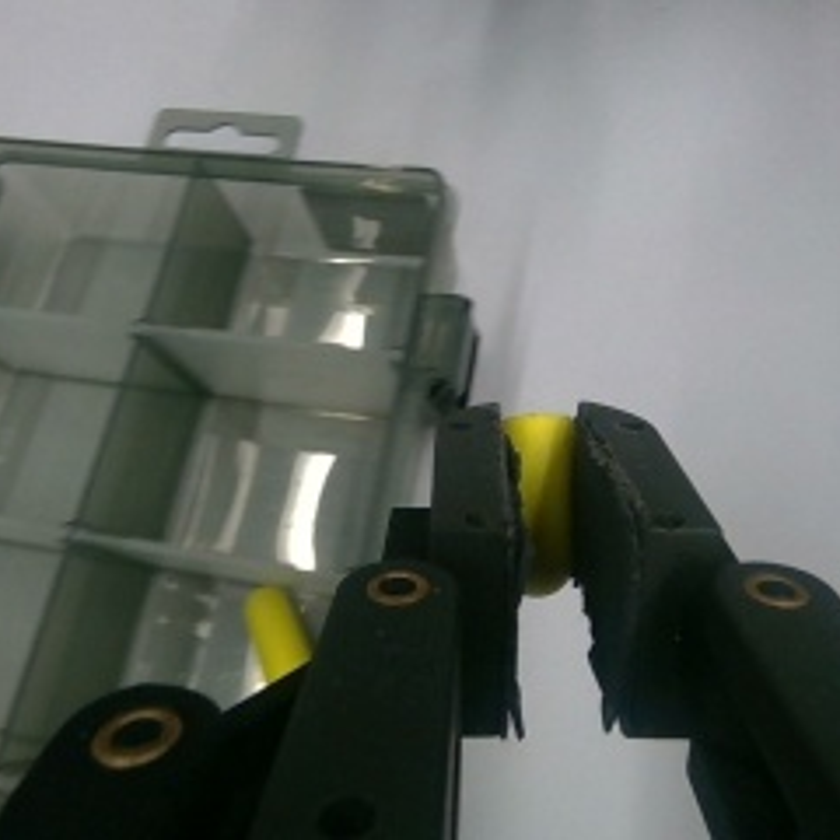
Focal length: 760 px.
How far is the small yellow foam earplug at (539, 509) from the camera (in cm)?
8.9
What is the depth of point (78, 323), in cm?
17.5
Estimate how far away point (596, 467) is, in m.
0.08
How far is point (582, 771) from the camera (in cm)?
16.9
